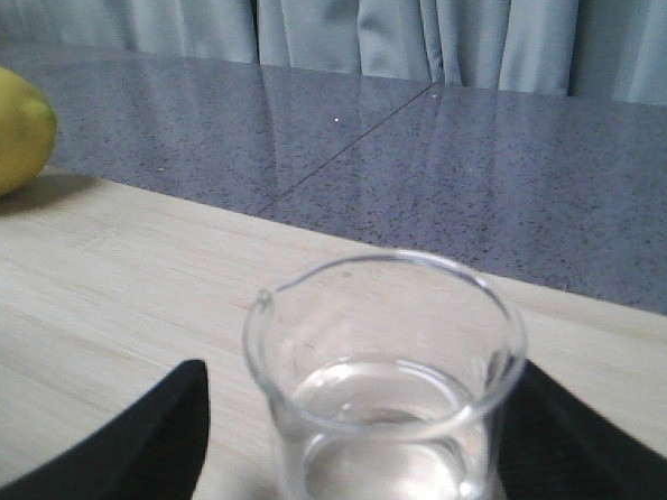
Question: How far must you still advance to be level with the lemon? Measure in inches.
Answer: 6.3

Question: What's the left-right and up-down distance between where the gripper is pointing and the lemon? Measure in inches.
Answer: left: 5.9, then up: 1.4

